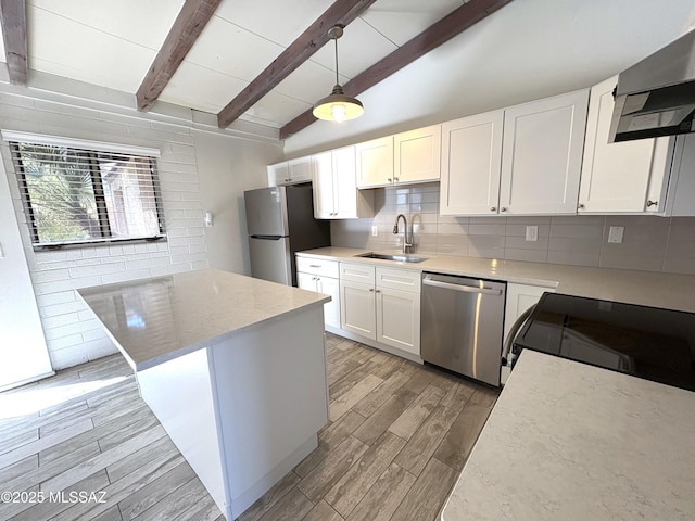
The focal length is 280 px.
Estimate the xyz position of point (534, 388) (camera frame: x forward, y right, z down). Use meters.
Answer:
(0.73, 0.49, 0.33)

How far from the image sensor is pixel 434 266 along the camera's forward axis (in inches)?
87.9

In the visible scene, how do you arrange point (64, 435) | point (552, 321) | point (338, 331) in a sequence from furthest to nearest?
point (338, 331)
point (64, 435)
point (552, 321)

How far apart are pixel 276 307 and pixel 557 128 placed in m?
2.07

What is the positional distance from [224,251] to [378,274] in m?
2.13

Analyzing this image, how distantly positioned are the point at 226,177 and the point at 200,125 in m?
0.62

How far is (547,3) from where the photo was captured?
201 cm

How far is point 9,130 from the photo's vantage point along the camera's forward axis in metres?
2.22

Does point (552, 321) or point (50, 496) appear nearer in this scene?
point (552, 321)

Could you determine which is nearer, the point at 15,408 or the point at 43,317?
the point at 15,408

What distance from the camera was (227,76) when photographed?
268cm

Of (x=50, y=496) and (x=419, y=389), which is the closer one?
(x=50, y=496)

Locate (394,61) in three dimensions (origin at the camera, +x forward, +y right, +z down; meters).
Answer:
(2.70, 0.46, -1.92)

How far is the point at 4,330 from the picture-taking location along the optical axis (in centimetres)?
228

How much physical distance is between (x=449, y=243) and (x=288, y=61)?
7.12ft

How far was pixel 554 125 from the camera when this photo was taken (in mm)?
1814

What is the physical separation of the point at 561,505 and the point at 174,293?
1.88 meters

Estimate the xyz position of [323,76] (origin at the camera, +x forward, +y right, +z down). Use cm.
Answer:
(291, -25, -191)

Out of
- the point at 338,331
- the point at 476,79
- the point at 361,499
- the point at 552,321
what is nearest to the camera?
the point at 552,321

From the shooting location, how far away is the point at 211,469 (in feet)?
4.25

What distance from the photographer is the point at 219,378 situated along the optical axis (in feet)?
3.79

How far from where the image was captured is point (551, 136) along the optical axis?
1835mm

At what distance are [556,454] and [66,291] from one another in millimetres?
3609
